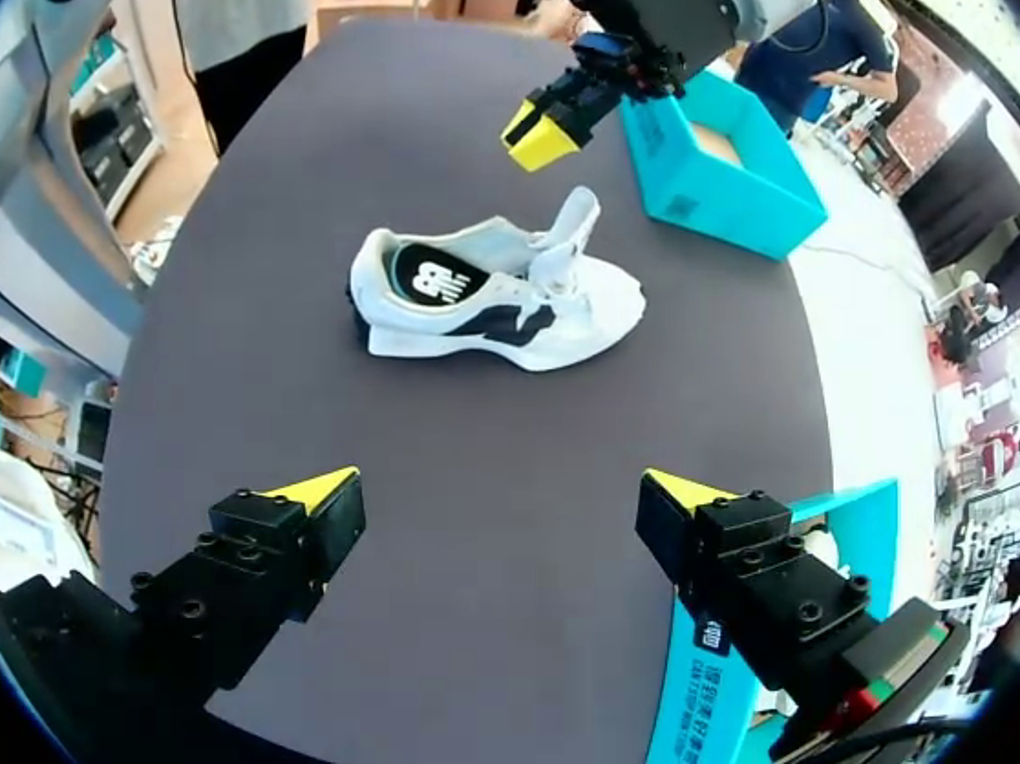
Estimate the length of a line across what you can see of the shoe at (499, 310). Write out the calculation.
True size: about 13.1 cm
Endpoints: (481, 224), (510, 360)
Size in the image = sqrt((510 - 481)^2 + (360 - 224)^2) = 139 px
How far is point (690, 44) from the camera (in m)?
0.160
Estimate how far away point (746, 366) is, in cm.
44.2
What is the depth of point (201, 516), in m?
0.254
